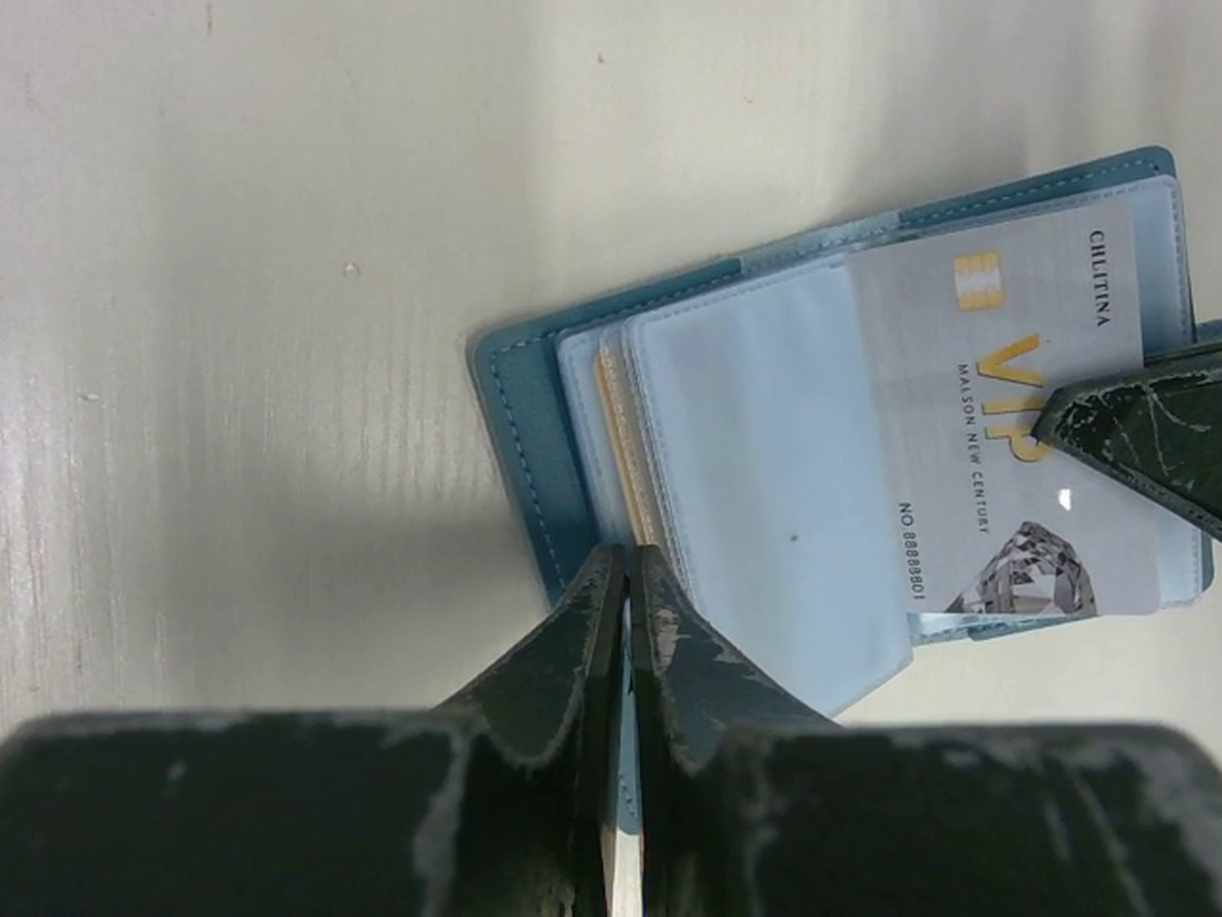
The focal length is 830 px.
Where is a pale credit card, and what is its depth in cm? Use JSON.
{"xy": [997, 304], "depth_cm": 16.5}
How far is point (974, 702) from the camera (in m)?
0.226
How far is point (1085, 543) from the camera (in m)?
0.174
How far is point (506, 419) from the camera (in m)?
0.142
